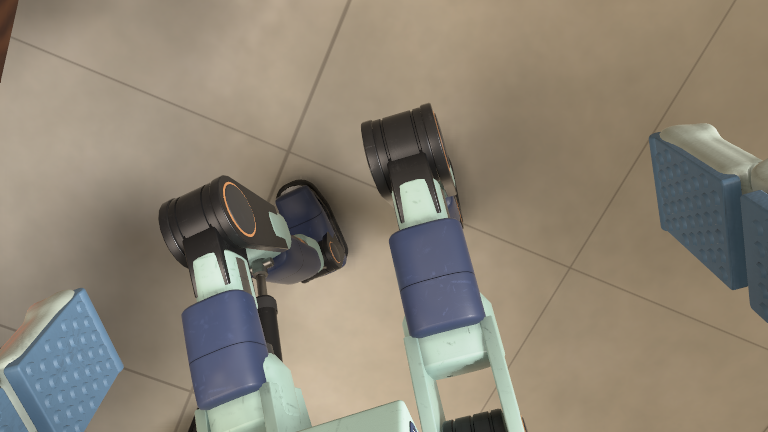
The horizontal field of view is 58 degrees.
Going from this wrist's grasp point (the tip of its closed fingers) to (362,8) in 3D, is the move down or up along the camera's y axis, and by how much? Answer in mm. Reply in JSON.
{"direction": "up", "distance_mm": 366}

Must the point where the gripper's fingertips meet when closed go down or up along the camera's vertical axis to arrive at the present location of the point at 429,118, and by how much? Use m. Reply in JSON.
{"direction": "up", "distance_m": 0.126}

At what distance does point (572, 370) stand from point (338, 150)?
69.3 centimetres

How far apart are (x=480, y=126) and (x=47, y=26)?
0.782 metres

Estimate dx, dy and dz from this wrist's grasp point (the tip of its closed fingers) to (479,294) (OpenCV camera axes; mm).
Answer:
(106, 75, 583)

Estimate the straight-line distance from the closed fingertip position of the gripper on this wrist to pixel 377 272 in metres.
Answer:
1.236

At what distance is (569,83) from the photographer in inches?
49.08

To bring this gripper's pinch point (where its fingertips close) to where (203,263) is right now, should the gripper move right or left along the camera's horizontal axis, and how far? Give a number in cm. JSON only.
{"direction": "left", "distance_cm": 21.8}

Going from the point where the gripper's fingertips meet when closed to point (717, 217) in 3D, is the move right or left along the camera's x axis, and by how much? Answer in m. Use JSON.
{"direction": "right", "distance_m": 0.067}

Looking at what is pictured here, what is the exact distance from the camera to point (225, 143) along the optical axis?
129.6cm

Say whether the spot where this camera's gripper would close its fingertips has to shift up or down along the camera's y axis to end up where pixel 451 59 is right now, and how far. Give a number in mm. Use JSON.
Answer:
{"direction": "up", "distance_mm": 286}

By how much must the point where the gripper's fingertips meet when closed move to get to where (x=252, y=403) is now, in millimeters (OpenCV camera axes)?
(-143, 198, 604)

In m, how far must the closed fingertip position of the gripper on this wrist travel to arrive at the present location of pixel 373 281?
1.246

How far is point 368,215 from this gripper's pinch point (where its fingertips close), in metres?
1.182

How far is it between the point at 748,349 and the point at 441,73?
882 mm

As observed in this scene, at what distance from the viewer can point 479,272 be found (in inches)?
55.12

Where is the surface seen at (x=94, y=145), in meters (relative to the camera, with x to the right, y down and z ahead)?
(-0.539, -0.131, 1.300)

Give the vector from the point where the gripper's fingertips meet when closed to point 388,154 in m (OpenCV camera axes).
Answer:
(0.009, -0.083, 0.665)

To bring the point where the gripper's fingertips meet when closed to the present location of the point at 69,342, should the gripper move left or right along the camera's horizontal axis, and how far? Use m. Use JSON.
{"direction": "left", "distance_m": 0.069}

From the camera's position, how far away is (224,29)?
121.4 cm
